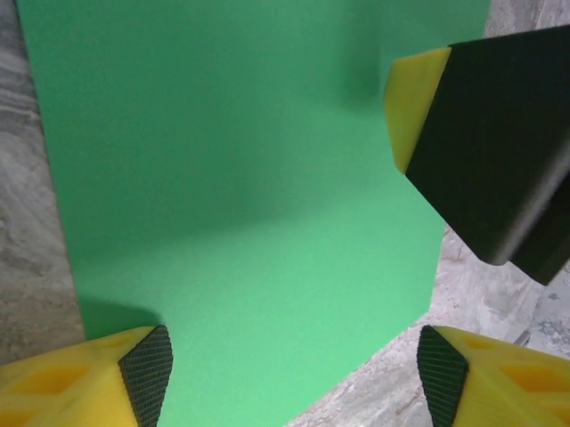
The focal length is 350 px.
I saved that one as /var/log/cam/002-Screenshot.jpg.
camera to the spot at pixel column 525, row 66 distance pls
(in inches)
around 3 in
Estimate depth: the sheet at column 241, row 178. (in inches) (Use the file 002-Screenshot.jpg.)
around 4 in
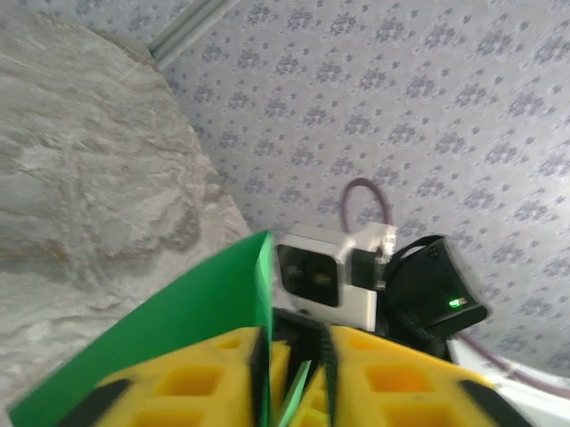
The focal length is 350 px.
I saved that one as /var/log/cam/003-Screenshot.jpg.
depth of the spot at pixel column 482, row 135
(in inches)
around 24 in
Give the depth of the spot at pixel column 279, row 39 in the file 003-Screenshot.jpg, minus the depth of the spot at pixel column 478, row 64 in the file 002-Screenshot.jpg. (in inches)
24 in
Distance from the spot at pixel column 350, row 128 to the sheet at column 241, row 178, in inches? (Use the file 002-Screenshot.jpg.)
around 2 in
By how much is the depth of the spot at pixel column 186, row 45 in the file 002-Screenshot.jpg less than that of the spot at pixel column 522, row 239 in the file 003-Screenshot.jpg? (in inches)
22 in
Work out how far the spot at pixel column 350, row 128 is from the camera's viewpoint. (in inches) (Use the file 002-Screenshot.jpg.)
around 5 in
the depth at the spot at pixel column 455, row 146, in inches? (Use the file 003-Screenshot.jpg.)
around 25 in
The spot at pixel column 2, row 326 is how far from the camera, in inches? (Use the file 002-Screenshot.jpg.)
around 3 in
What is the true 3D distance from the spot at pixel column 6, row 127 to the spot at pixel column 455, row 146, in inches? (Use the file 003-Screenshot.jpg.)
around 26 in
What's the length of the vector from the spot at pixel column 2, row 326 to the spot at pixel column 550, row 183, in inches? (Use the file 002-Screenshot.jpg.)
around 5 in
